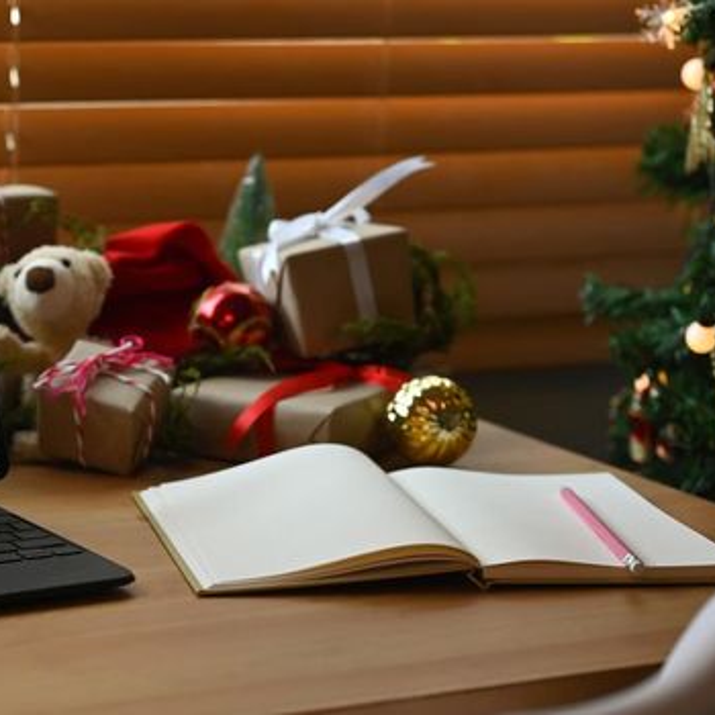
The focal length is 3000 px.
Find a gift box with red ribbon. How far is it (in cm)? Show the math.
Location: (289, 411)
Opposite edges: (186, 421), (407, 376)
Span in the image = √((407 - 186)² + (421 - 376)²) = 226 px
Real span ≈ 14.6 cm
Distance from the camera = focal length × real span / span in the image = 3000 × 14.6 / 226 = 193.8 cm
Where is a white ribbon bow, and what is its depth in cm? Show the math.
Location: (336, 233)
Opposite edges: (260, 291), (432, 162)
Span in the image = √((432 - 260)² + (291 - 162)²) = 215 px
Real span ≈ 14.5 cm
Distance from the camera = focal length × real span / span in the image = 3000 × 14.5 / 215 = 202.3 cm
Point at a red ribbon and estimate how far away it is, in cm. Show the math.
Location: (299, 387)
Opposite edges: (227, 432), (403, 370)
Span in the image = √((403 - 227)² + (432 - 370)²) = 187 px
Real span ≈ 12.0 cm
Distance from the camera = focal length × real span / span in the image = 3000 × 12.0 / 187 = 192.5 cm
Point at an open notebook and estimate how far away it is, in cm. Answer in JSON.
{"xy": [413, 526], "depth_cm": 170.8}
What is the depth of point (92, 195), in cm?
234.0
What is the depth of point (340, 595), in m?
1.668
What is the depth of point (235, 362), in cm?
199.0
